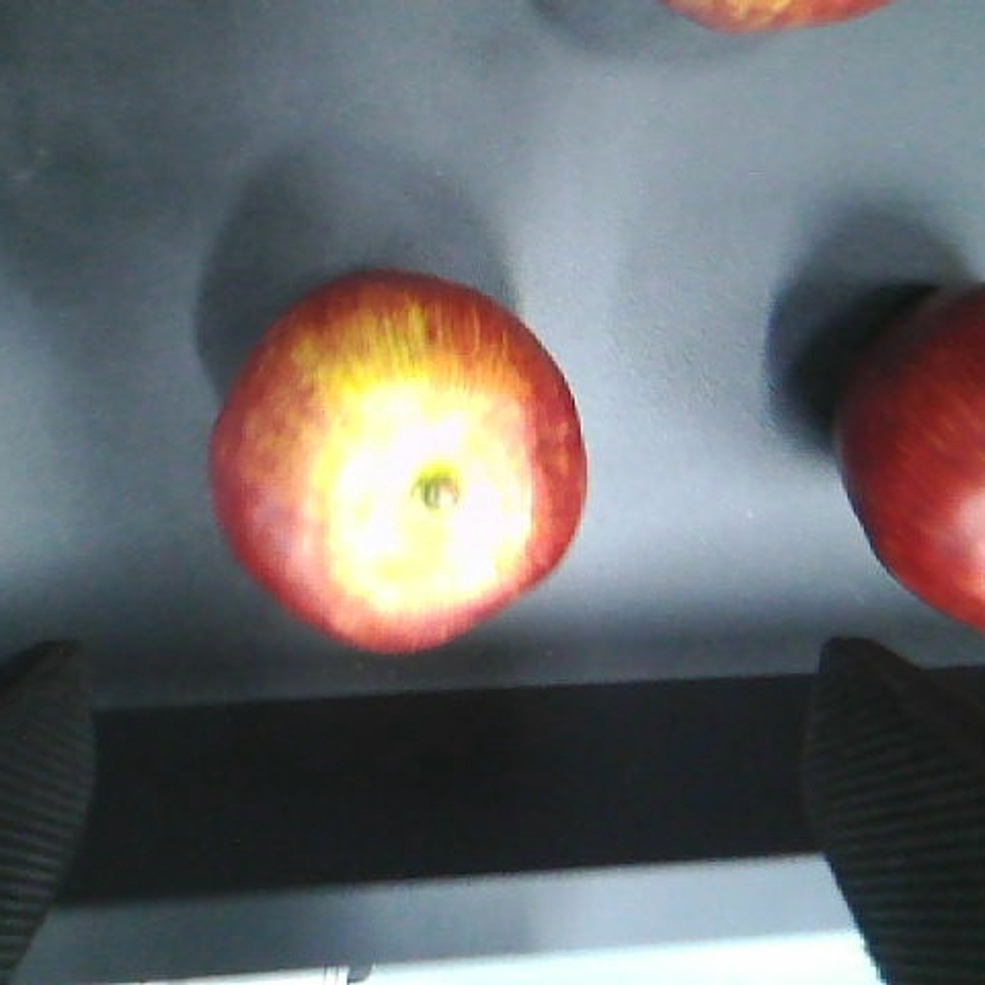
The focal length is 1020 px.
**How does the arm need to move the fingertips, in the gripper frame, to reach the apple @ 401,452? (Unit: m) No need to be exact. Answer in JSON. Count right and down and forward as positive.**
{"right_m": -0.01, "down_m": -0.01, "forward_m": 0.06}

